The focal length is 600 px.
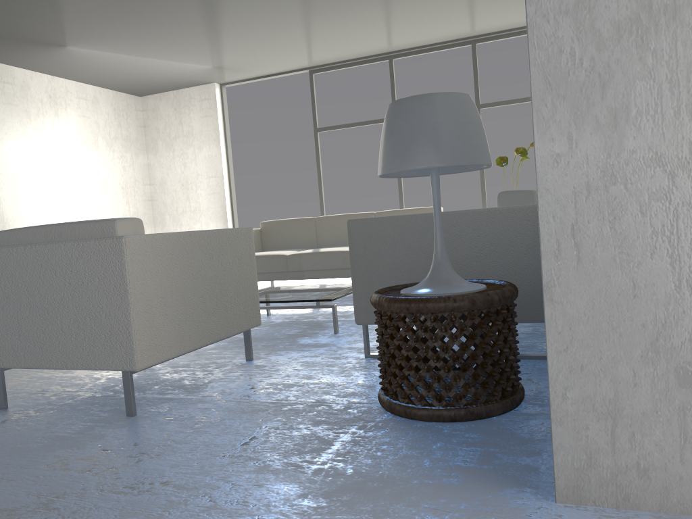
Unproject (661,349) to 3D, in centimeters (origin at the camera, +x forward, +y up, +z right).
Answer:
(108, -16, 57)

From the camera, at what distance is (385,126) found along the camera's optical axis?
70.6 inches

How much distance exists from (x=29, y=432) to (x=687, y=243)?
189 centimetres

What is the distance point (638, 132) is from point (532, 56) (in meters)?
0.24

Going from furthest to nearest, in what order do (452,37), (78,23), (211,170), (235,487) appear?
1. (211,170)
2. (452,37)
3. (78,23)
4. (235,487)

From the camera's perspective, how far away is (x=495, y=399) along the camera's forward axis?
1700 mm

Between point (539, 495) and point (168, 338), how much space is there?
134 centimetres

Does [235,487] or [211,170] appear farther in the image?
[211,170]

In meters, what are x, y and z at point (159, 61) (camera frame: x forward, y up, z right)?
(6.58, 2.17, -2.04)

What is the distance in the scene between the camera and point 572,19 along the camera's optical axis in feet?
3.56

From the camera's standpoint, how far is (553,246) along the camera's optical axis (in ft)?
3.71

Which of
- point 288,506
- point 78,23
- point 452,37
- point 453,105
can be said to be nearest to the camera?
point 288,506

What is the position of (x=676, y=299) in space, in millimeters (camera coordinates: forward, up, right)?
(1064, -71, 587)

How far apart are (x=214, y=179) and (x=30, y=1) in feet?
11.0

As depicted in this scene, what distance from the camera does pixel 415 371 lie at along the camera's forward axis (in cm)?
171

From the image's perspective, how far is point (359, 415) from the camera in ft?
5.88

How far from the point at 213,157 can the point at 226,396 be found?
6079mm

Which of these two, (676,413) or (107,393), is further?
(107,393)

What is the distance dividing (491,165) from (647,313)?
0.80 meters

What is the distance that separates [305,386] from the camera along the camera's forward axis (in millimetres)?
2166

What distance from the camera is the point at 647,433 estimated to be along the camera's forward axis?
1099 mm

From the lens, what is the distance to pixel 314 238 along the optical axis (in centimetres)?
539

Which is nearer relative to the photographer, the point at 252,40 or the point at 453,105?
the point at 453,105
